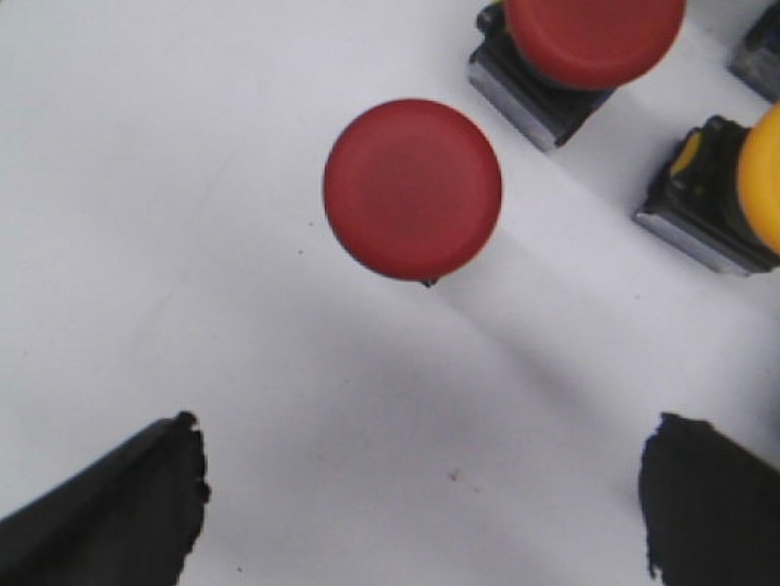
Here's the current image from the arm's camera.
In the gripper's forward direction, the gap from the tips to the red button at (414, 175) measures 5.6cm.
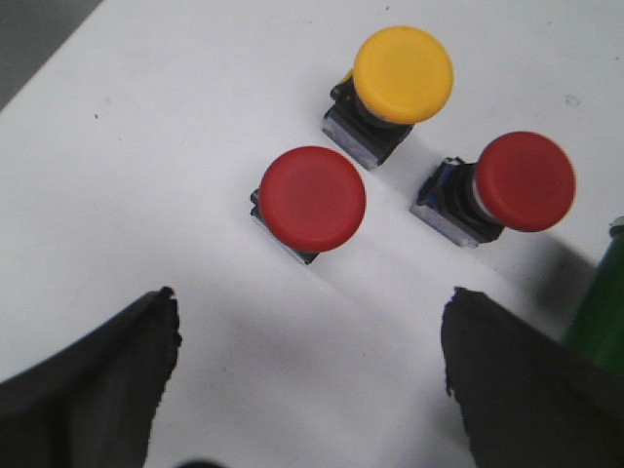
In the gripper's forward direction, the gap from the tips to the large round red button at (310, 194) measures 6.2cm.
